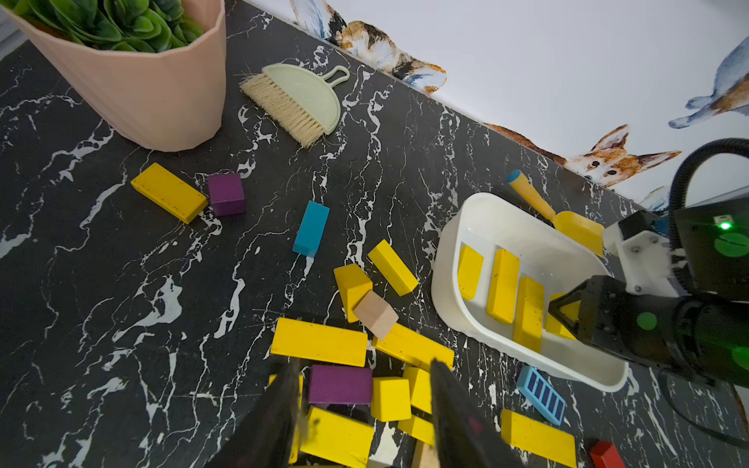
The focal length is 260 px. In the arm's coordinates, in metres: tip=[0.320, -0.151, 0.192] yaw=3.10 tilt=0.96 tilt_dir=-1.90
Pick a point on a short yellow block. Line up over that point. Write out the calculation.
Short yellow block: at (305, 340)
Going straight down, the gripper lands at: (296, 365)
Gap right in the image ≈ 0.005 m
Gap up in the image ≈ 0.020 m
Image right, in the arm's axes = (cos(yaw), sin(yaw)) = (cos(3.10), sin(3.10)) = (-0.999, 0.042)
Image up, in the arm's axes = (-sin(yaw), cos(yaw)) = (-0.042, -0.999)
Move = gap right × image right + gap up × image up = 0.005 × (-0.999, 0.042) + 0.020 × (-0.042, -0.999) = (-0.006, -0.020) m
New position = tip + move = (0.320, -0.151) + (-0.006, -0.020) = (0.314, -0.171) m
Length of the move = √((-0.006)² + (-0.020)²) = 0.021 m
Already lined up (within 0.02 m)? 0.021 ≥ 0.02, so no
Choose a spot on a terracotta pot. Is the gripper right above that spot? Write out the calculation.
Terracotta pot: at (157, 94)
Going straight down, the gripper lands at: (296, 365)
Gap right in the image ≈ -0.137 m
Gap up in the image ≈ 0.180 m
Image right, in the arm's axes = (cos(yaw), sin(yaw)) = (cos(3.10), sin(3.10)) = (-0.999, 0.042)
Image up, in the arm's axes = (-sin(yaw), cos(yaw)) = (-0.042, -0.999)
Move = gap right × image right + gap up × image up = -0.137 × (-0.999, 0.042) + 0.180 × (-0.042, -0.999) = (0.129, -0.186) m
New position = tip + move = (0.320, -0.151) + (0.129, -0.186) = (0.449, -0.337) m
Length of the move = √(0.129² + (-0.186)²) = 0.226 m
Lined up (within 0.02 m)? 0.226 ≥ 0.02, so no
